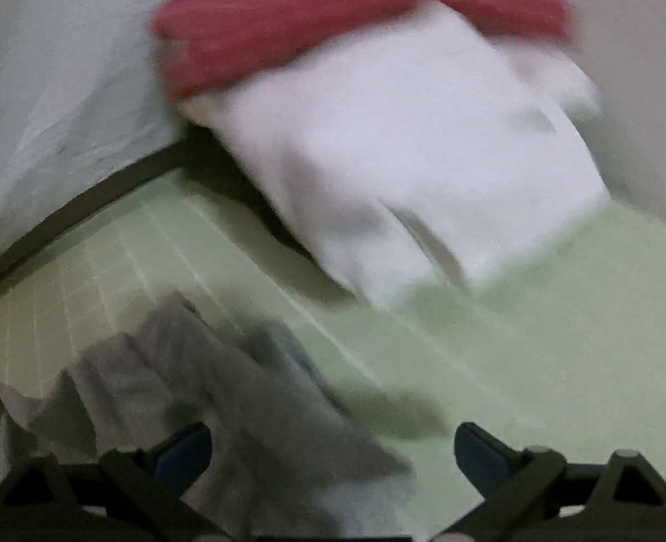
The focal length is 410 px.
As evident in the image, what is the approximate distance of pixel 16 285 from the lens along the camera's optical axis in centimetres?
37.5

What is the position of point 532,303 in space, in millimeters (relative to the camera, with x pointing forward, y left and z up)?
(234, -124, -18)

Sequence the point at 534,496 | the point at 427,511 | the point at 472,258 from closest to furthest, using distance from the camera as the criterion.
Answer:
the point at 534,496 → the point at 427,511 → the point at 472,258

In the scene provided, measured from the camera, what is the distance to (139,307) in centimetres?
29.5

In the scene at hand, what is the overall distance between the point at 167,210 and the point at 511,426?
38.0cm

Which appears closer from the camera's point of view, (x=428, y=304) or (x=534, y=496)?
(x=534, y=496)

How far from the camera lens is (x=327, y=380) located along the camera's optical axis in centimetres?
21.8

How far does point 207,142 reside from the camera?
1.325ft

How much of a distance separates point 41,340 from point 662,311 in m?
0.485

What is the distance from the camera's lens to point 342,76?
0.547 feet

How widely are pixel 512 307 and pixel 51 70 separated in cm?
43.4

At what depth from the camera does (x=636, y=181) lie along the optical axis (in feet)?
0.918

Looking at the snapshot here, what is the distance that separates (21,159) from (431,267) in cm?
39.5

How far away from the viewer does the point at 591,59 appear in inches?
10.33

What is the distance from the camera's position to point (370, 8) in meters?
0.172

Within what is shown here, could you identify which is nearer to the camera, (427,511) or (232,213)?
(427,511)

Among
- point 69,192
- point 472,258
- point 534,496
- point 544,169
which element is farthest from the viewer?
point 69,192

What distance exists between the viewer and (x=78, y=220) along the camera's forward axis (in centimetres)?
42.1

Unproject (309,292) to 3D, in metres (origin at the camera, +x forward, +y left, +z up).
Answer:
(0.273, 0.016, -0.014)

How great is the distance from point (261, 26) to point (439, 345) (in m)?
0.198

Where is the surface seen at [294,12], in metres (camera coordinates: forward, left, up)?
(0.179, 0.019, 0.133)

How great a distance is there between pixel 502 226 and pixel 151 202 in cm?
37.9

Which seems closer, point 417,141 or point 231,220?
point 417,141
